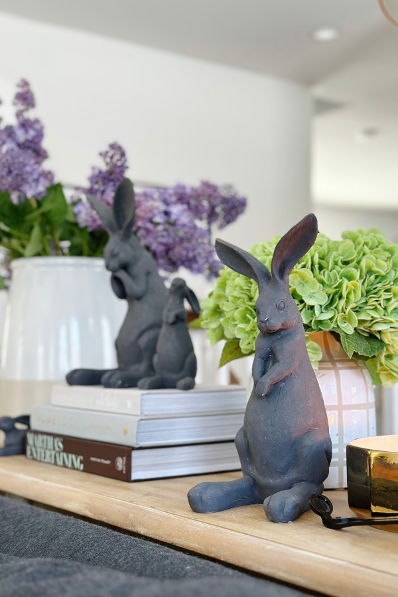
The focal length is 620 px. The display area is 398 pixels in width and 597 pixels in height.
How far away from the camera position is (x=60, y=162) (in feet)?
10.6

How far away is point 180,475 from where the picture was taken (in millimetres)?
829

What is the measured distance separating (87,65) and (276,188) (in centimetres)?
137

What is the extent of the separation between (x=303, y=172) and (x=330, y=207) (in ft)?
14.5

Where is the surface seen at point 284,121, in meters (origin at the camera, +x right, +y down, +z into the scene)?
(0.56, -1.16, 4.05)

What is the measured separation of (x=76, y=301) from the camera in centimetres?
114

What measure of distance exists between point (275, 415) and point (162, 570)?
0.65ft

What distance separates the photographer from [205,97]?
375cm

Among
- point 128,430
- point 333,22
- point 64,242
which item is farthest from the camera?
point 333,22

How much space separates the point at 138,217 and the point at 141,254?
0.19m

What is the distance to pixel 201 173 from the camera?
369 centimetres

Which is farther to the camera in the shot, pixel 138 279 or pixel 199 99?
pixel 199 99

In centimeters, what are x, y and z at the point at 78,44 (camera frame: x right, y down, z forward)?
(-65, -137, 334)

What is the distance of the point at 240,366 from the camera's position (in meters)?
2.54

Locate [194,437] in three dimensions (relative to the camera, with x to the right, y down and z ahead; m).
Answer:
(-0.01, 0.19, 0.84)

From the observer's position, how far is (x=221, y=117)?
3791mm

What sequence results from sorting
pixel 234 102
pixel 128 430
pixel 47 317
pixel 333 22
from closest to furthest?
pixel 128 430
pixel 47 317
pixel 333 22
pixel 234 102

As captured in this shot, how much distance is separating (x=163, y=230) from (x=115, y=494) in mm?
562

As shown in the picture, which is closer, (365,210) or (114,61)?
(114,61)

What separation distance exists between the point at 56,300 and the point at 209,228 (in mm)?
323

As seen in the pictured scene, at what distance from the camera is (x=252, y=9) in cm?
313

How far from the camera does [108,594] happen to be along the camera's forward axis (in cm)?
35

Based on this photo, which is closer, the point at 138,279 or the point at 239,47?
the point at 138,279
